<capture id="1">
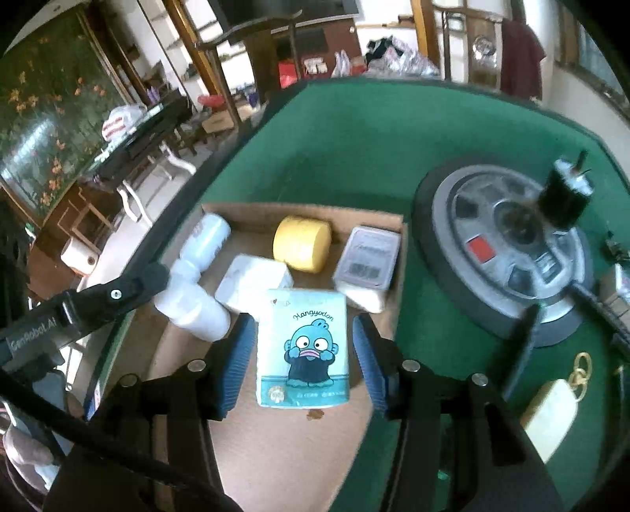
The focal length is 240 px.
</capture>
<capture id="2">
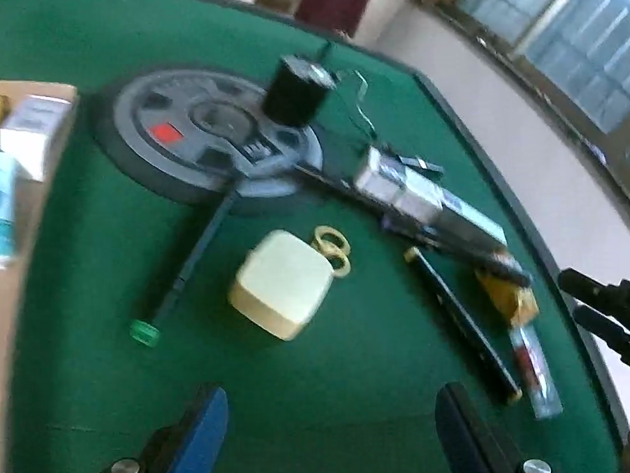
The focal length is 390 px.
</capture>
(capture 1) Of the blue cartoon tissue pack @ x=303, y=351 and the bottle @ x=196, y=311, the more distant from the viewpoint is the bottle.
